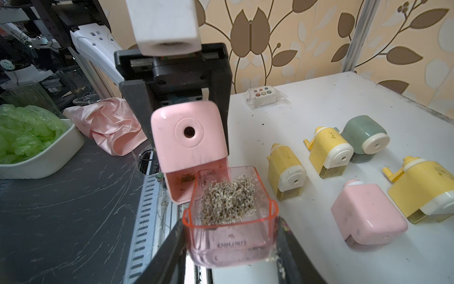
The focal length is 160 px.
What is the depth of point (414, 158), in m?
0.268
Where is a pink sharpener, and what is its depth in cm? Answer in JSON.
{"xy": [371, 222], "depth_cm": 21.1}
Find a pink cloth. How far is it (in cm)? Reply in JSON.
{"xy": [106, 121], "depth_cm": 47.9}
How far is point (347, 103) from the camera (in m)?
0.529
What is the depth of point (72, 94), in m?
0.735
